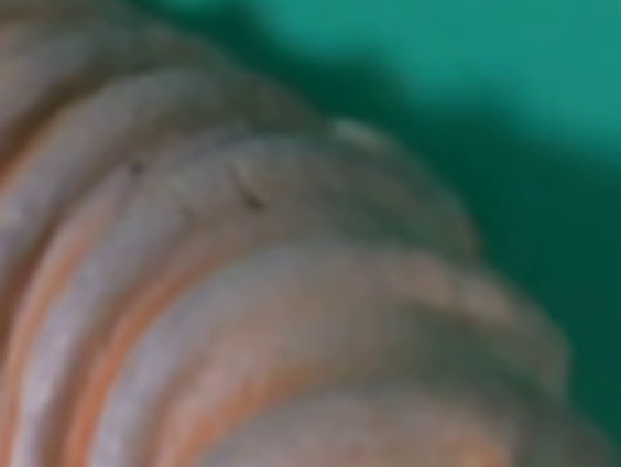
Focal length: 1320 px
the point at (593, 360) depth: 15.9cm.
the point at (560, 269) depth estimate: 15.9cm.
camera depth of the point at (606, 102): 15.5cm.
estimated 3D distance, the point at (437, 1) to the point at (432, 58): 0.6cm.
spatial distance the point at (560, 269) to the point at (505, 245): 0.7cm.
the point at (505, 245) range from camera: 16.0cm.
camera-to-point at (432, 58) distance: 15.9cm.
